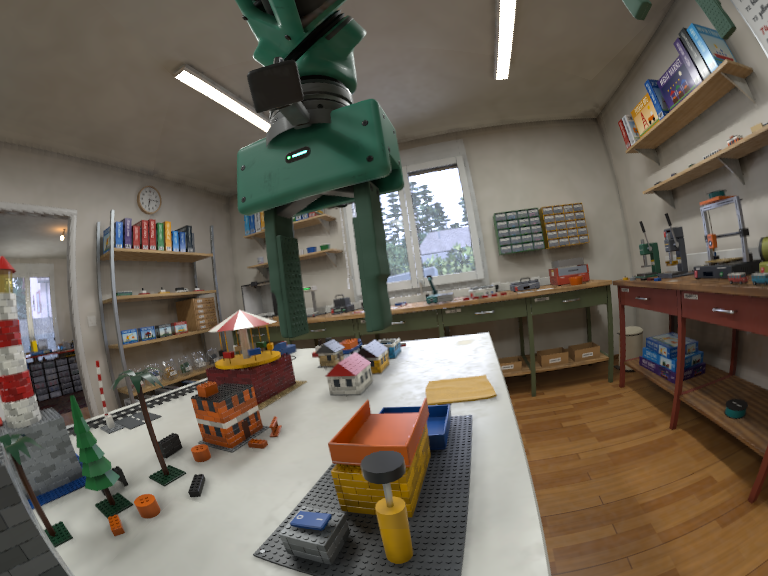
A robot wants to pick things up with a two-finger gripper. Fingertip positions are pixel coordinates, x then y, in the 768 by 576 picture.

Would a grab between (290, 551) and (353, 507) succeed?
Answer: No

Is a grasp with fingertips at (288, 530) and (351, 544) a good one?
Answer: Yes

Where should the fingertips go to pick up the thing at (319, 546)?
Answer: [[311, 566], [350, 518]]

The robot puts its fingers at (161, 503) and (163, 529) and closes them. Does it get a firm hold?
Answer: No

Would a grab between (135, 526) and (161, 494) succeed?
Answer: Yes

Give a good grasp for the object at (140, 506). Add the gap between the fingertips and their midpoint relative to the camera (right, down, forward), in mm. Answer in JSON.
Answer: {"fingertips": [[132, 515], [165, 503]], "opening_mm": 52, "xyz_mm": [-294, 277, 231]}

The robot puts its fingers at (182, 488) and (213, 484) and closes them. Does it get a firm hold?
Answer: Yes

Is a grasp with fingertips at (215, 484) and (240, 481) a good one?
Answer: No

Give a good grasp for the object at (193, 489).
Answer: [[186, 487], [210, 485]]

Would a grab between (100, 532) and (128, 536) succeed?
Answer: No

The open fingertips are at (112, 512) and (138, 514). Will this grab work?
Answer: No

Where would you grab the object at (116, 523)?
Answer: [[105, 531], [129, 523]]

